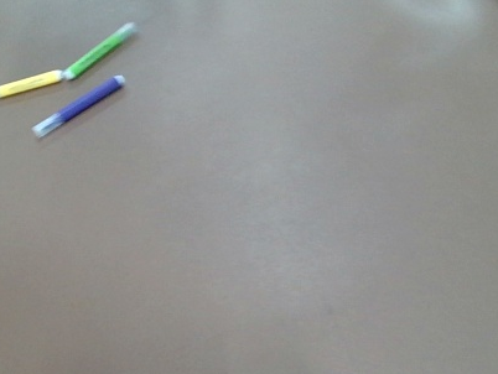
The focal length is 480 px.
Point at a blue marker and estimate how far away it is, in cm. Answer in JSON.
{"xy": [113, 84], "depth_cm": 62.4}
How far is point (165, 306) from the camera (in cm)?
40.6
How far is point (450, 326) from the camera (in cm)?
34.0
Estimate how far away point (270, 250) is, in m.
0.42
